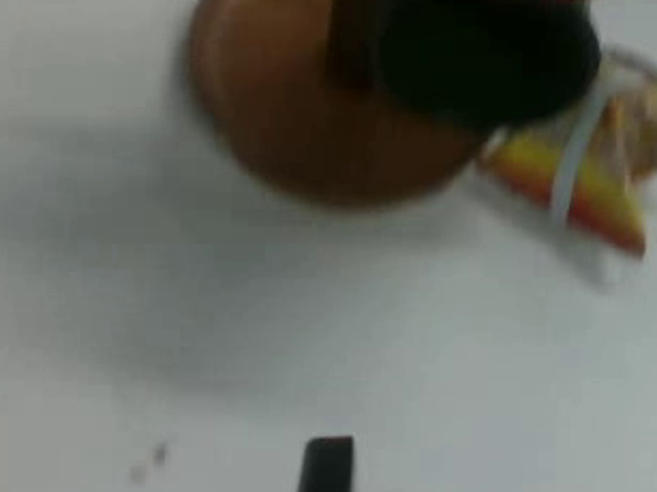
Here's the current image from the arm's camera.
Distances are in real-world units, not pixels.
[request] Estimate the distance that separates pixel (x=536, y=225) and pixel (x=219, y=373). A rough figure will do. Write numbers in words.
[reply] sixteen centimetres
[request] Let me know whether pixel (x=536, y=225) is farther from the camera than 40 centimetres.
[reply] yes
[request] How far from the camera would you say pixel (x=568, y=315) is? A rough figure will do. Write numbers in words.
[reply] fifty-six centimetres
[request] So how far away from us is pixel (x=140, y=148) in this picture? A rough figure will do. Write numbers in words.
[reply] fifty-eight centimetres
[request] What is the distance between the camera and pixel (x=302, y=285)? A rough figure will do. Write numbers in words.
[reply] fifty-six centimetres
[request] From the camera, how far is pixel (x=240, y=375)? A rough figure will do. Write numbers in words.
[reply] fifty-four centimetres
